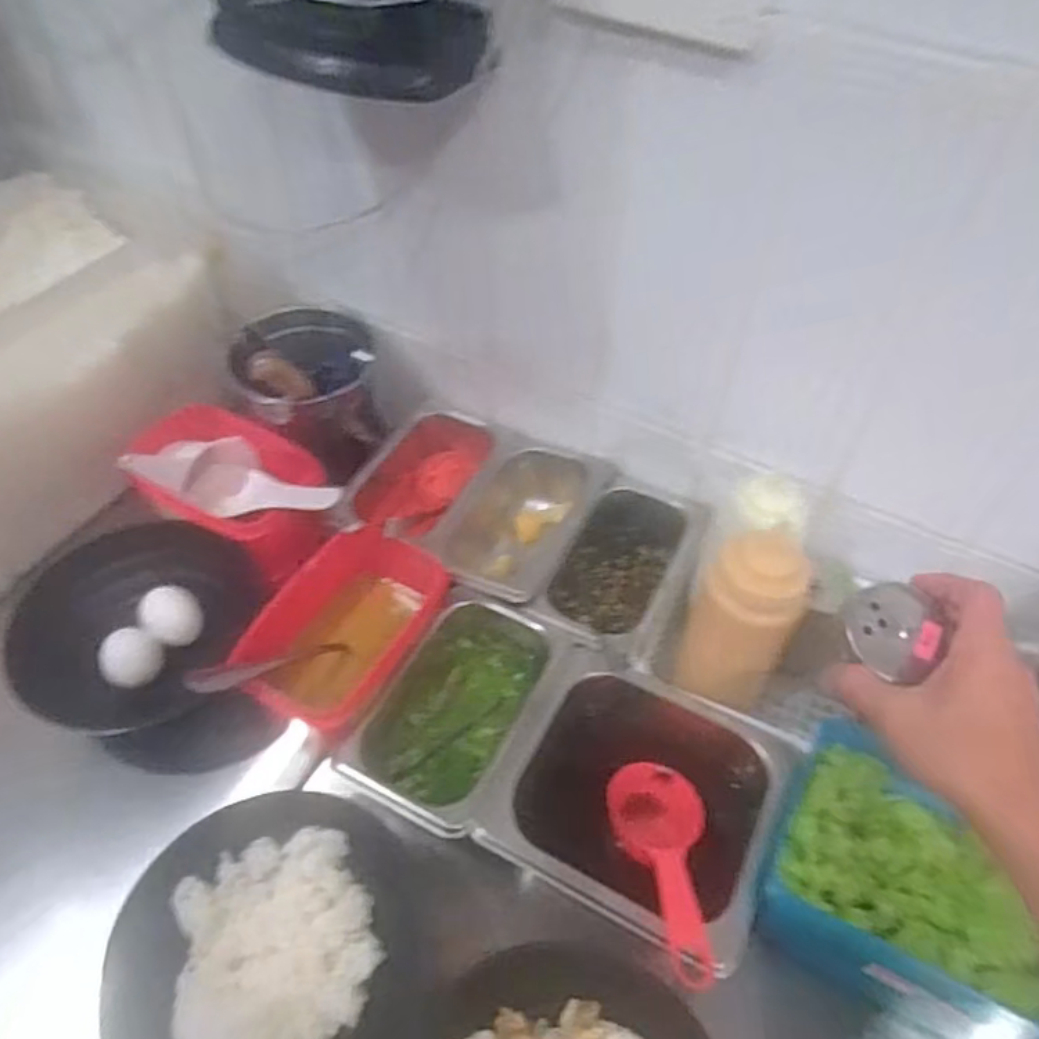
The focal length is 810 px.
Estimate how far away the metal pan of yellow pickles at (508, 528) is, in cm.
70.9
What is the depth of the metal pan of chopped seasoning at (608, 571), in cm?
68.0
